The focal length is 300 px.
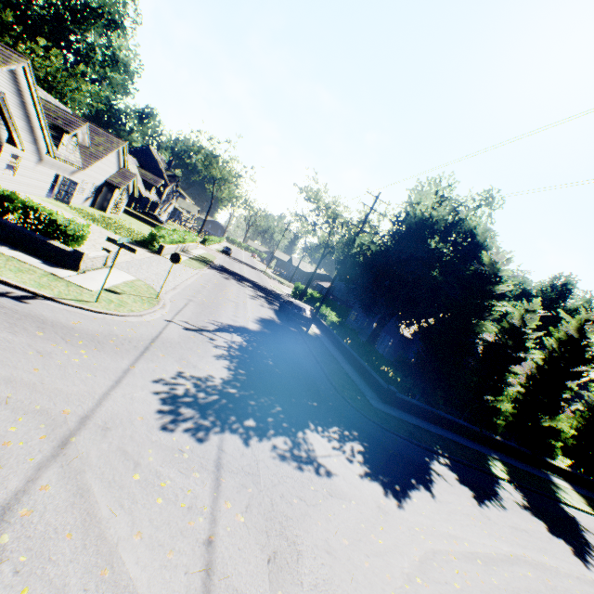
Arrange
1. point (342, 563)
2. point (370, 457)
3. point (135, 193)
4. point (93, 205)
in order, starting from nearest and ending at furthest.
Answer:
1. point (342, 563)
2. point (370, 457)
3. point (93, 205)
4. point (135, 193)

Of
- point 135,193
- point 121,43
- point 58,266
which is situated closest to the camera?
point 58,266

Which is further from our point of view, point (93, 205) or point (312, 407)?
point (93, 205)

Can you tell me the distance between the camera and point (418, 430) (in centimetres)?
1429

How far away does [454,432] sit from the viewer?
669 inches

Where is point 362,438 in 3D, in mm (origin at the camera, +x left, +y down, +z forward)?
(-2339, 5060, 10617)

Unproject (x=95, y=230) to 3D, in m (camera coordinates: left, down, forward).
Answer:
(14.75, -4.85, 21.70)

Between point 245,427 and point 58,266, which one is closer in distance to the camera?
point 245,427

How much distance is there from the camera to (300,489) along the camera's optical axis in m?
6.63

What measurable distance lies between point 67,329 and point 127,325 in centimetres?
205

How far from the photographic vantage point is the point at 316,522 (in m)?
5.96

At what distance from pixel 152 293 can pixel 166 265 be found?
8.50 meters

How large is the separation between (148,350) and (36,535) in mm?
5811

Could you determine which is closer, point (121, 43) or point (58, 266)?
point (58, 266)

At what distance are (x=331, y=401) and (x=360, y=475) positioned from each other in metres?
4.31

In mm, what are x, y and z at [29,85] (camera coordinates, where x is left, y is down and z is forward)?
(16355, -12897, 18141)

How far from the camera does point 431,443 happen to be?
529 inches

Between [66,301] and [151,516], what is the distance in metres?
7.71

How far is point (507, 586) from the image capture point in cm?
695

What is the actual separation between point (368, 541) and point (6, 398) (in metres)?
7.41

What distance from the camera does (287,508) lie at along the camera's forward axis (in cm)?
595

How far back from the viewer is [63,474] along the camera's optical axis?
14.6 ft

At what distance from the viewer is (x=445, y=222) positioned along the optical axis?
18656mm
